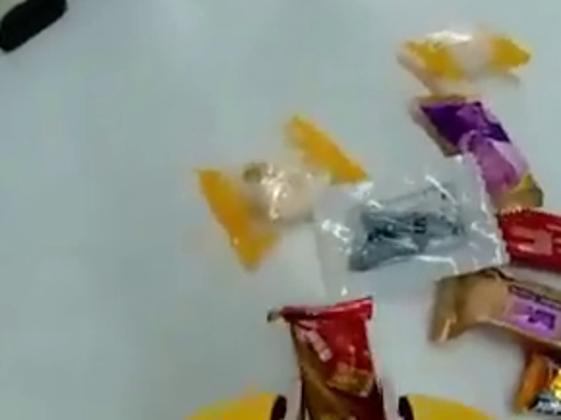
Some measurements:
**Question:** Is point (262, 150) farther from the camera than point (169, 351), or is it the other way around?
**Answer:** point (262, 150)

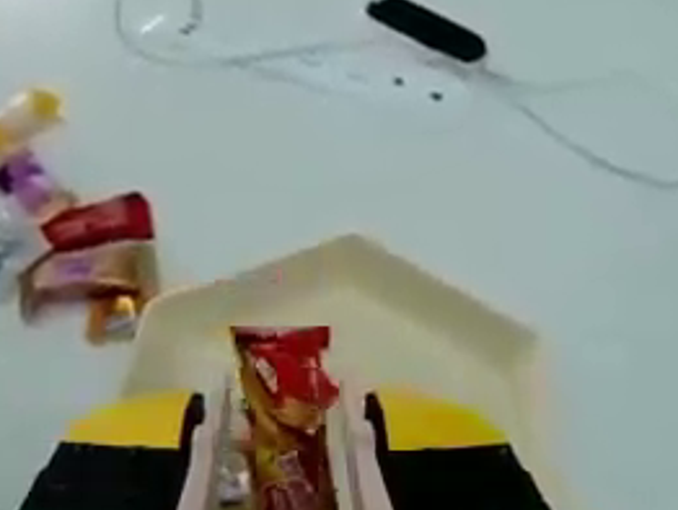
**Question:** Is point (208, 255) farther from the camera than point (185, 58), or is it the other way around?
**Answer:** point (185, 58)

